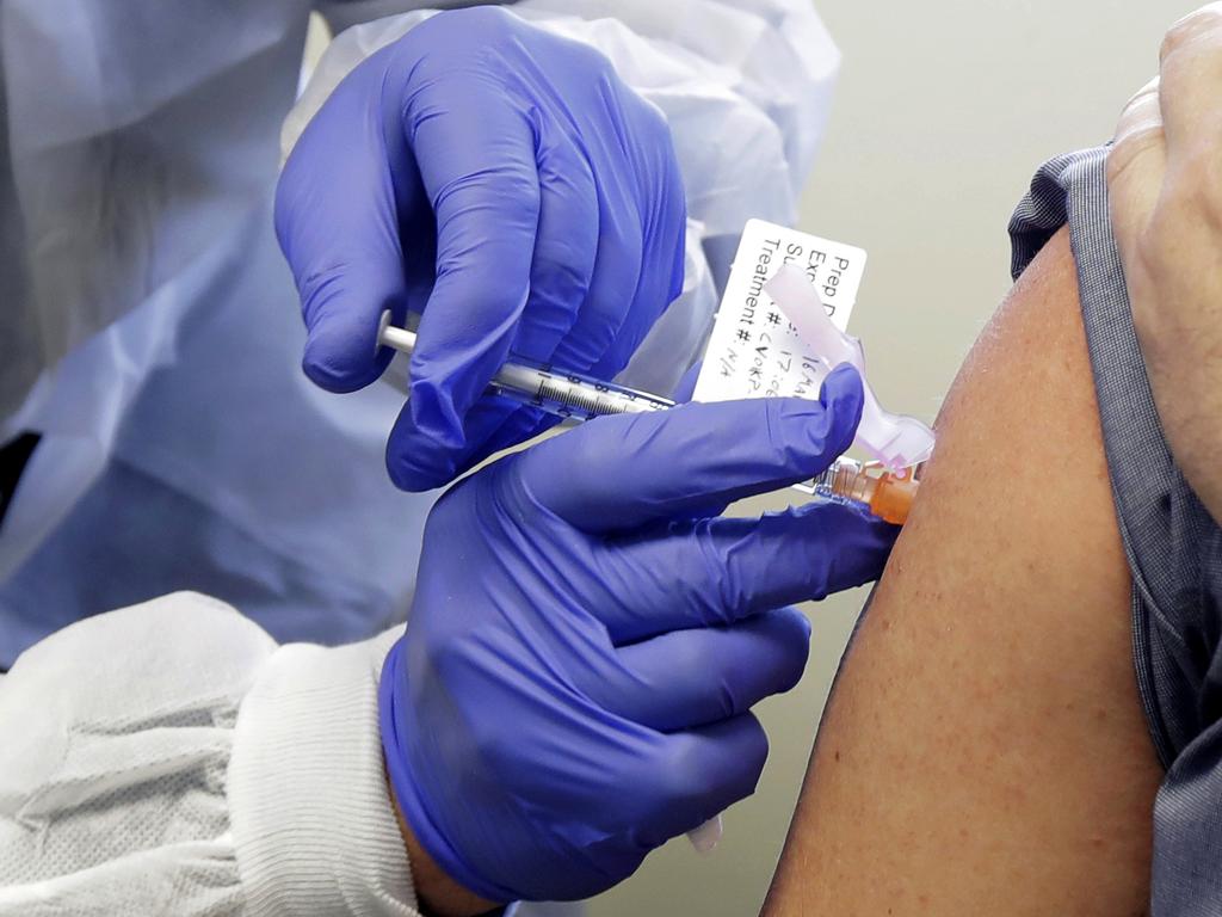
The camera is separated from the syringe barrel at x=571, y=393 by 39.4cm.
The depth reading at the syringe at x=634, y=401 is 40.1cm.
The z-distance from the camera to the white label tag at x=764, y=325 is 36.8cm.
